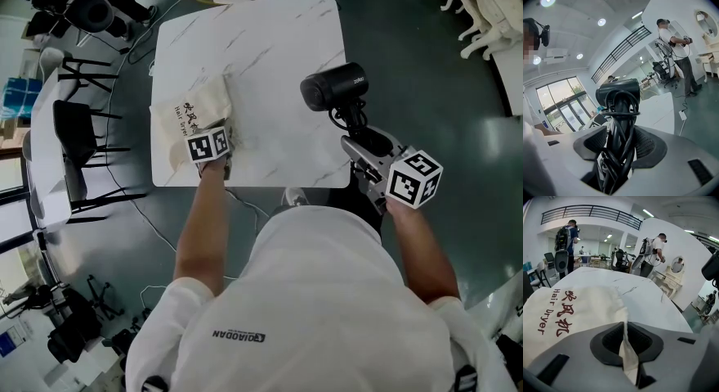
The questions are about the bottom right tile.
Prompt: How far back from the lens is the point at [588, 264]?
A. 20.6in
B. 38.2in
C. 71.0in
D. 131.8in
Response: C.

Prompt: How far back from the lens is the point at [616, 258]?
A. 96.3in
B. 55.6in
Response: A.

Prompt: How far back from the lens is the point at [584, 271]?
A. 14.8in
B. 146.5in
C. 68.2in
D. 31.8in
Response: A.

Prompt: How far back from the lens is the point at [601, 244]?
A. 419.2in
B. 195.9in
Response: B.

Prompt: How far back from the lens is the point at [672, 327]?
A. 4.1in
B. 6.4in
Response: B.

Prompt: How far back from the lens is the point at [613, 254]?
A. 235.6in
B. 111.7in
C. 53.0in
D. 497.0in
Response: B.

